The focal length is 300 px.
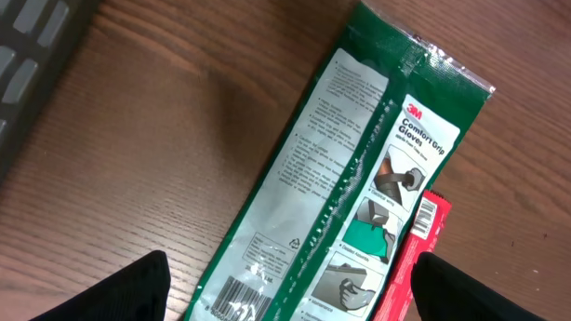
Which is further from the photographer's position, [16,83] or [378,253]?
[378,253]

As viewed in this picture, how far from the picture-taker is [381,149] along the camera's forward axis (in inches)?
9.43

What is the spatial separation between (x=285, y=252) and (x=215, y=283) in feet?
0.18

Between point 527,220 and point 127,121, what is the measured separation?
0.36 m

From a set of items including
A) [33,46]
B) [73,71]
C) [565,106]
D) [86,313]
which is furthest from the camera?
[565,106]

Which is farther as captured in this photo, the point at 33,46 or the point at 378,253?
the point at 378,253

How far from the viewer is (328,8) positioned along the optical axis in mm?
251

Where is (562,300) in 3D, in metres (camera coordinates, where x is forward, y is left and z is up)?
(0.292, -0.273, -0.138)

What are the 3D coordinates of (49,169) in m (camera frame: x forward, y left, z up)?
(0.213, 0.166, -0.007)

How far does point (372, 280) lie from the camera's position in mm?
237

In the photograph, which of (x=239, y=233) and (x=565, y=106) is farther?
(x=565, y=106)

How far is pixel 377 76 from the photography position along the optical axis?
0.24 meters

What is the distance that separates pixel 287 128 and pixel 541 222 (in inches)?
10.48

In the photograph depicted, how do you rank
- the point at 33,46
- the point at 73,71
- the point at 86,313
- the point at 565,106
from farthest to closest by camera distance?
the point at 565,106
the point at 73,71
the point at 33,46
the point at 86,313

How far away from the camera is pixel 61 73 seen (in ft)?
0.70

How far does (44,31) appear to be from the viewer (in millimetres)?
162

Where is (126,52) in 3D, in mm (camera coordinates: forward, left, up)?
(223, 118, 80)

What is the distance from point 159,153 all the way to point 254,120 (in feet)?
0.25

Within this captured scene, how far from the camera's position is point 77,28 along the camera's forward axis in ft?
0.67

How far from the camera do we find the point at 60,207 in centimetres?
21.4

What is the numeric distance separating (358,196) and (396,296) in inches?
3.69

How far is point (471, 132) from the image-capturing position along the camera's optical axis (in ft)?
0.90

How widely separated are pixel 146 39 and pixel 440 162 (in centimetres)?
25.5
